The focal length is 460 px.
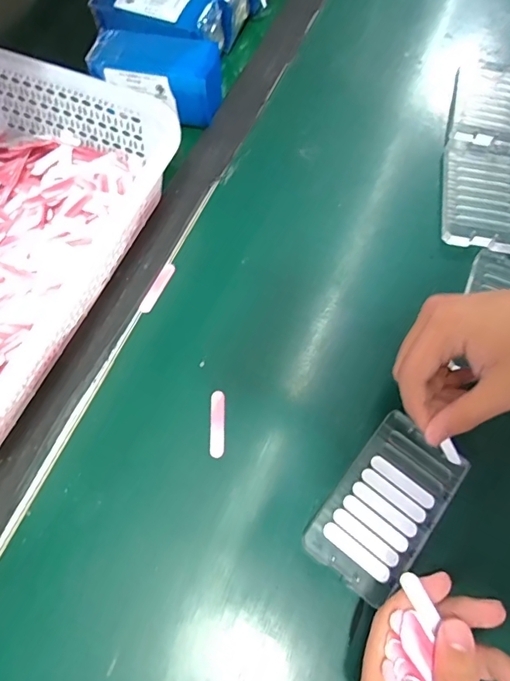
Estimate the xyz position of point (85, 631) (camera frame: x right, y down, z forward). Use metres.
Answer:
(-0.113, 0.194, 0.303)

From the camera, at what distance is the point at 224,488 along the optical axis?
33.9 centimetres

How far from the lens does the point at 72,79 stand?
40.3 centimetres

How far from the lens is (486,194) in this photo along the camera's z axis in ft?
1.450

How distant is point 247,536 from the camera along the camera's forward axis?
0.327 m

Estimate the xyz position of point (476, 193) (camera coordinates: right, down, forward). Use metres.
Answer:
(0.215, -0.142, 0.442)

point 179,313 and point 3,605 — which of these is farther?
point 179,313

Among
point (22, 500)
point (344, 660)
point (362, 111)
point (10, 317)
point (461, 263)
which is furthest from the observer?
point (362, 111)

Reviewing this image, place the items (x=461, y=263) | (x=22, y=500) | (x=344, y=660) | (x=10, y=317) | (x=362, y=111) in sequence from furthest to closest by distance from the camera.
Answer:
1. (x=362, y=111)
2. (x=461, y=263)
3. (x=10, y=317)
4. (x=22, y=500)
5. (x=344, y=660)

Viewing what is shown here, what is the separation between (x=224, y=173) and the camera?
45.6cm

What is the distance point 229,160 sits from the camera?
462 mm

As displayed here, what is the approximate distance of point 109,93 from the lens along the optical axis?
1.300 ft

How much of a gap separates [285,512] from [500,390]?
16.9cm

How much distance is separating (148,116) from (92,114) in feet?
0.206

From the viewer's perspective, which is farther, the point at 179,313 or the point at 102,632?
the point at 179,313

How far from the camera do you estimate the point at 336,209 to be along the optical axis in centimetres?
44.9

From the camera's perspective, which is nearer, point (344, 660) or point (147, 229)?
point (344, 660)

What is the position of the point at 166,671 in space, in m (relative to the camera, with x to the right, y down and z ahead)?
(-0.058, 0.217, 0.298)

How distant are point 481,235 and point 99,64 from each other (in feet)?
1.320

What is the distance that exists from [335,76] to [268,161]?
150mm

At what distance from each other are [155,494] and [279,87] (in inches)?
17.43

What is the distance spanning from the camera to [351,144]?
48.0 centimetres

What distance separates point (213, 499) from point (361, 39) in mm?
541
